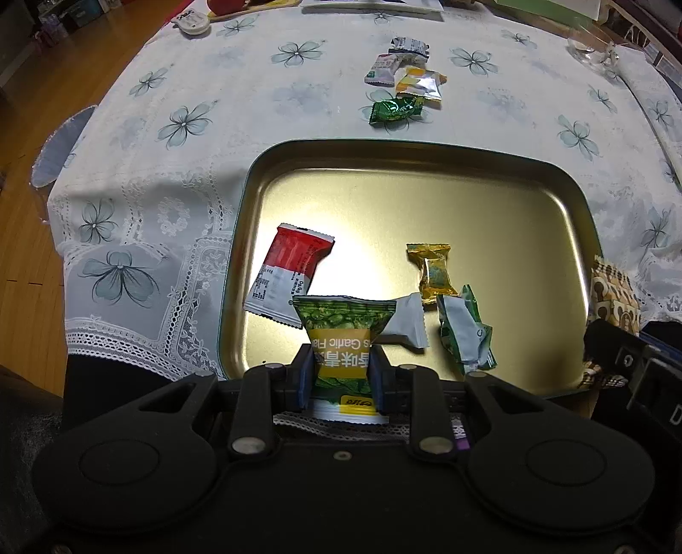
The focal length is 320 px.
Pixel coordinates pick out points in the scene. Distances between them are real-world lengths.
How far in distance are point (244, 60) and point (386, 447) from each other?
489 mm

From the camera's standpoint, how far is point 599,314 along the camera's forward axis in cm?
12.5

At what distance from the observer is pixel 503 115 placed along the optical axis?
314 mm

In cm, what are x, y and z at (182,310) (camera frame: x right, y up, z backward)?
(-13.9, -2.7, -24.7)

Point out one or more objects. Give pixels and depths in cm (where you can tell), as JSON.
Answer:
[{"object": "yellow candy", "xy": [435, 271], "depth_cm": 23.1}, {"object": "gold tray", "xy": [409, 156], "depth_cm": 26.4}, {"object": "white packet", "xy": [407, 322], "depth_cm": 21.8}, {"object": "green candy", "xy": [394, 110], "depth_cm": 28.5}, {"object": "wooden floor", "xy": [26, 128]}]

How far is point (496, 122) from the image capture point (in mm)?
309

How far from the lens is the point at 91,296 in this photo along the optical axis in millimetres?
190

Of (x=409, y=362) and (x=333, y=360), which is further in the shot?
(x=409, y=362)

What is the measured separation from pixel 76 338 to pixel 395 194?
0.940 ft

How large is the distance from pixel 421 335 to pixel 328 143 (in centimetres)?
17.3

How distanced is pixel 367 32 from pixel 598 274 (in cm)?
46.1

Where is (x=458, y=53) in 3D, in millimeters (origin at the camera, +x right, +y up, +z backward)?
(167, 332, -360)

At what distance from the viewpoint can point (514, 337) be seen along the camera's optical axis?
0.744 ft

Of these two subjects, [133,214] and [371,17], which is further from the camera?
[371,17]

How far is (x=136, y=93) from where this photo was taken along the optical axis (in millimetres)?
364

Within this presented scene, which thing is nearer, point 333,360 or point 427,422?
point 427,422

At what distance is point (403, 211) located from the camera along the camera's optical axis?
26.4 cm

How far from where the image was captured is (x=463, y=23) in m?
0.399
